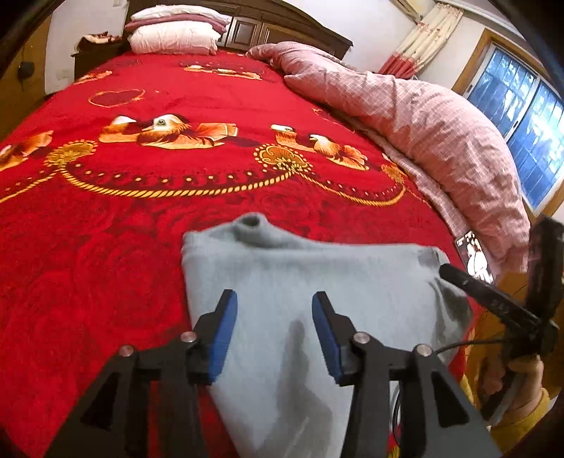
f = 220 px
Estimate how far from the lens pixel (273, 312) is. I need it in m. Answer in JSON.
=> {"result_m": 0.137}
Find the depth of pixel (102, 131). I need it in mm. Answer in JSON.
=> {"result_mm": 209}
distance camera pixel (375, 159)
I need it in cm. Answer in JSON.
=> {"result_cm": 43.3}
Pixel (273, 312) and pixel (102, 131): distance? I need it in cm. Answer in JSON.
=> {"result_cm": 33.0}
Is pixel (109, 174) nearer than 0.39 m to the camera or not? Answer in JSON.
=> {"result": true}
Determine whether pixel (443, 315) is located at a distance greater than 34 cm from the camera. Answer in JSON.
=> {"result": false}
